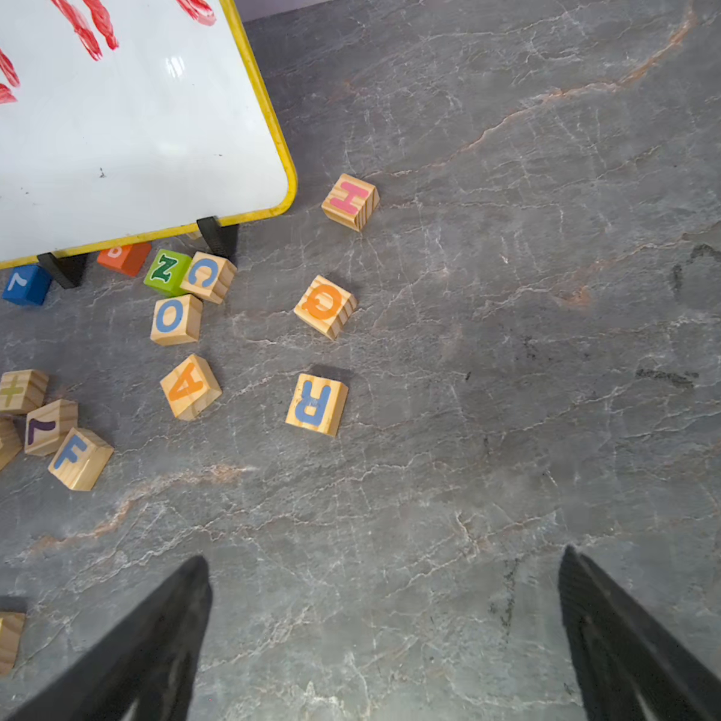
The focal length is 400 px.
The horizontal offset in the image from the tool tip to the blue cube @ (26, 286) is 301 millimetres left.
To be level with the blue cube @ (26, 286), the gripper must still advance 259 millimetres.
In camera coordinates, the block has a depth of 269 millimetres.
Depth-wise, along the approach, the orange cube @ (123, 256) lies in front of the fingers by 255 millimetres.
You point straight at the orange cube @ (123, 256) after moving 210 millimetres left and 7 millimetres up.
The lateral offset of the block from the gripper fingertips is 130 millimetres left.
